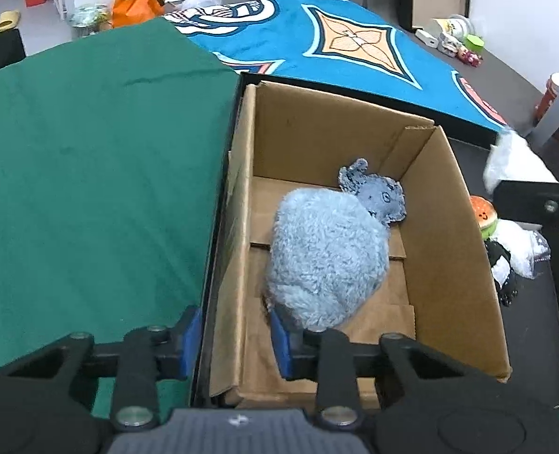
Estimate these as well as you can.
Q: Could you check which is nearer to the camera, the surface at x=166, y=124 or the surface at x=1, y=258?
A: surface at x=1, y=258
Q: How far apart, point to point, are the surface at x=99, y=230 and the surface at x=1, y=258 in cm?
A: 9.6
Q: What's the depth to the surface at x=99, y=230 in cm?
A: 26.2
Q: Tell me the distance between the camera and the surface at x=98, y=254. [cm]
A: 25.1
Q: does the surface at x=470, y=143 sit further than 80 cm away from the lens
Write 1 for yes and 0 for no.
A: 0
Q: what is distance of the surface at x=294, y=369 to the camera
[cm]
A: 9.7
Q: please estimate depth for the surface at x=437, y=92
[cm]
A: 48.3
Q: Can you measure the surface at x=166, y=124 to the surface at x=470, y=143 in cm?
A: 38.6
